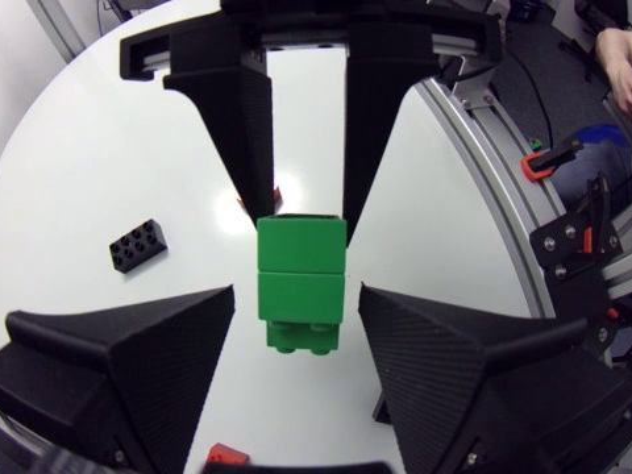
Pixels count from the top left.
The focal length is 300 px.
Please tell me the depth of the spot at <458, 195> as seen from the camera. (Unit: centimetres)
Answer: 29.6 cm.
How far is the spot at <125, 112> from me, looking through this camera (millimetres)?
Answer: The depth is 369 mm.
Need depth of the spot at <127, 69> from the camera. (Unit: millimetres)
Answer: Close to 109 mm.
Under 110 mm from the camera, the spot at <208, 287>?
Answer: No
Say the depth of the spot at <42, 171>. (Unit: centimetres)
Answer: Close to 34.5 cm.
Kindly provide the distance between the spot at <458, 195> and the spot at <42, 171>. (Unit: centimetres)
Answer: It comes to 62.8 cm.
